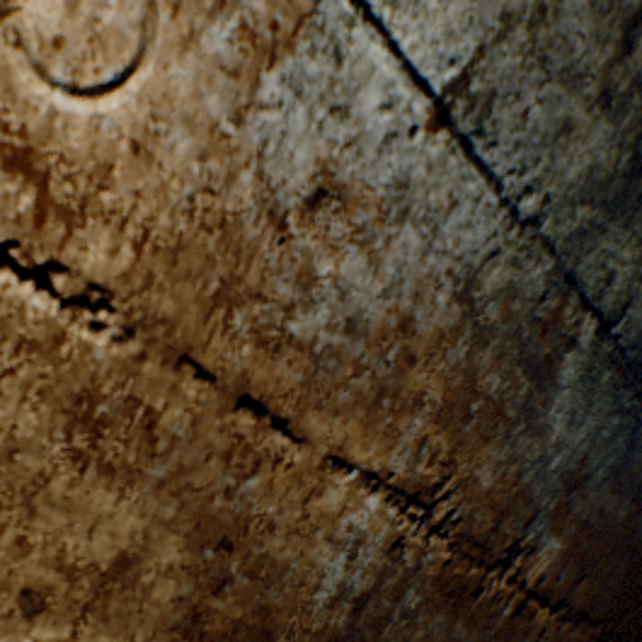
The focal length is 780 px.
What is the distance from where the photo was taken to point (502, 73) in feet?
2.88

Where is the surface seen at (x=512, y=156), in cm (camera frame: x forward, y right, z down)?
(91, 19, -16)

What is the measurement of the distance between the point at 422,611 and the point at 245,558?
0.33 meters

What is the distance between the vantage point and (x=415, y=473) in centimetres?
92

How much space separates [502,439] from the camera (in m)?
1.02

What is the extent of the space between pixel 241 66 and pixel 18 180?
0.68 ft

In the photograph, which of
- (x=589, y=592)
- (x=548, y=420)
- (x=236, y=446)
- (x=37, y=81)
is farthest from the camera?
(x=589, y=592)

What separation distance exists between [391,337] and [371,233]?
113mm

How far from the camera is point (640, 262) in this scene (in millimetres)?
1130

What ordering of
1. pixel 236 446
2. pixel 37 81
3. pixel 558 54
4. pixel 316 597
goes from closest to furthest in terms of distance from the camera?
pixel 37 81
pixel 236 446
pixel 316 597
pixel 558 54

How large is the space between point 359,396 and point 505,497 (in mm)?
336

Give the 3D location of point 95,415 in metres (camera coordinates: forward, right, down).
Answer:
(0.63, -0.19, 0.08)

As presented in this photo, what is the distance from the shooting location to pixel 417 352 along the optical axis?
88 centimetres

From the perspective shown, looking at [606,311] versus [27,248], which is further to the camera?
[606,311]

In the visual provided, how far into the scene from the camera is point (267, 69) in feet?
2.26

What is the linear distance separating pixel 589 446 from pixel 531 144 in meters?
0.46

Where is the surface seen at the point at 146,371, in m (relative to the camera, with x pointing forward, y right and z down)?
(0.65, -0.15, 0.04)

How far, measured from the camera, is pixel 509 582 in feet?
3.63

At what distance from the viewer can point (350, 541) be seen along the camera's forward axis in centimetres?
87

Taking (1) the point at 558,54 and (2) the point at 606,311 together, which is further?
(2) the point at 606,311

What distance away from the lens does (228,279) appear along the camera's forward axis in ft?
2.28

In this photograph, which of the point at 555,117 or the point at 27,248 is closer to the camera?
the point at 27,248

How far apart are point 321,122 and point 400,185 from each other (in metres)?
0.12
